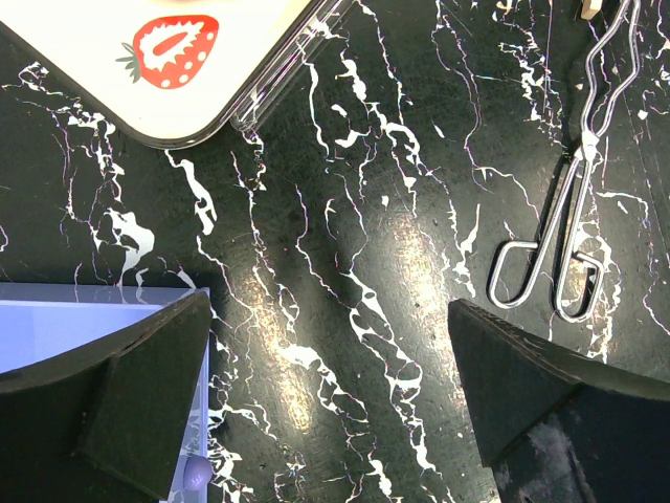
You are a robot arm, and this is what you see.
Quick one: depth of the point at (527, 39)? 10.8 inches
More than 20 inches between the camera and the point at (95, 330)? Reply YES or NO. NO
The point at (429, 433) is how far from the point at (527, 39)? 11.1 inches
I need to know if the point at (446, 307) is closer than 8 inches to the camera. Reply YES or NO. NO
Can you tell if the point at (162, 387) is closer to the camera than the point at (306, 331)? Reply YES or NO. YES
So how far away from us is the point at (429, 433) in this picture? 11.4 inches
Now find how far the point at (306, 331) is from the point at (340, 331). 0.9 inches
